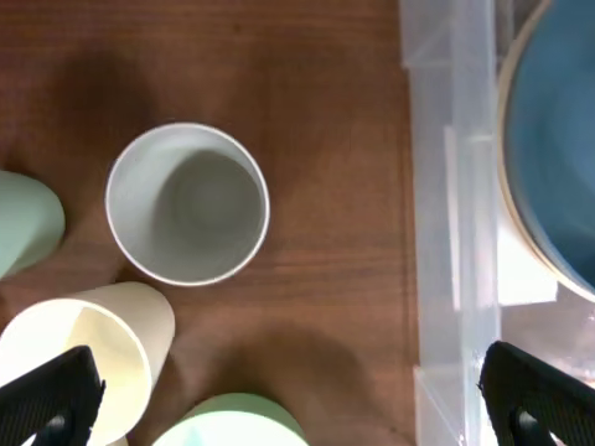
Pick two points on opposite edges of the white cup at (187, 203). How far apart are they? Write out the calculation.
Real size ≈ 7.7 cm
Endpoints: (187, 123), (187, 285)
Apparent size = 285 - 123 = 162 px
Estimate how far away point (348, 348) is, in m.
0.282
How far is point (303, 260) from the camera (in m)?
0.277
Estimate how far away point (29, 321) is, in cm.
20.2
